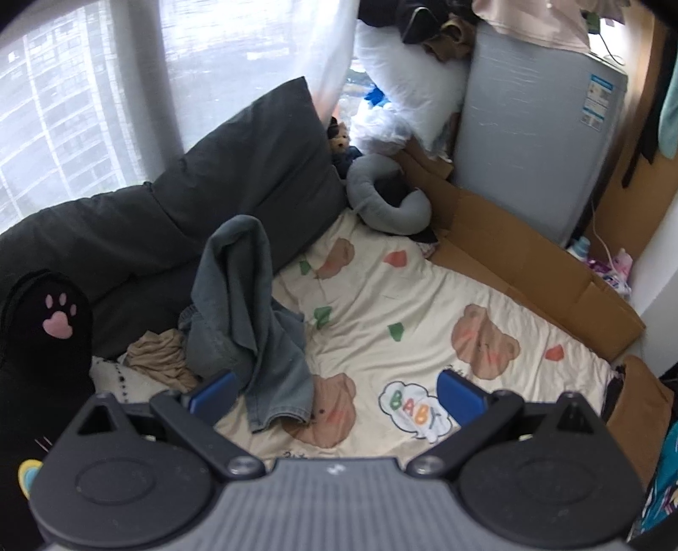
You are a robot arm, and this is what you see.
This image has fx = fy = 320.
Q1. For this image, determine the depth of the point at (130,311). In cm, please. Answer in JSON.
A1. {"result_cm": 54}

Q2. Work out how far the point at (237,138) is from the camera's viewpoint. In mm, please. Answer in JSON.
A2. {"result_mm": 583}

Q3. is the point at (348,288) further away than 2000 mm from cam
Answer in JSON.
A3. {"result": false}

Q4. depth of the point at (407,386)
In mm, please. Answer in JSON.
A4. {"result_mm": 626}

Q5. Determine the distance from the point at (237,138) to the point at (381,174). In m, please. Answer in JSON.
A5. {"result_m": 0.37}

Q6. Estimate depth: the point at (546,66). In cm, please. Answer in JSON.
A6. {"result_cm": 57}

